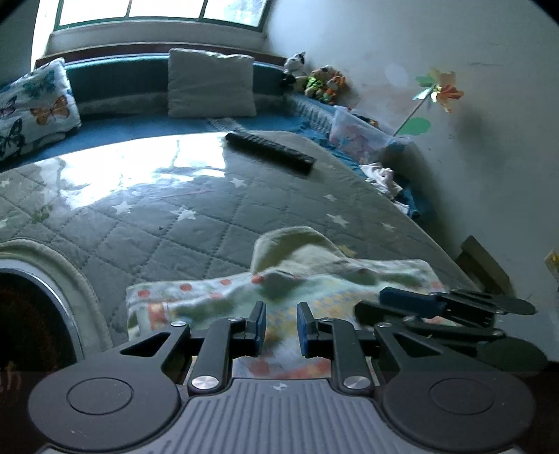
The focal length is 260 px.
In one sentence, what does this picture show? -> A black robot gripper faces a crumpled patterned cloth on a grey surface, with a black remote, cushions, small toys and a colourful pinwheel further back.
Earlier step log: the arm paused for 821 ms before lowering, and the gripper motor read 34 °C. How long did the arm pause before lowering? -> 821 ms
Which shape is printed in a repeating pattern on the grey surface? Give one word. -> Stars
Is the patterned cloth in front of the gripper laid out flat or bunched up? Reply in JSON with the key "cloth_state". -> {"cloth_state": "bunched up"}
How far apart are the point at (314, 265) and the black remote control at (269, 152) in real space, point to point? Report lengths in centimetres. -> 27.3 cm.
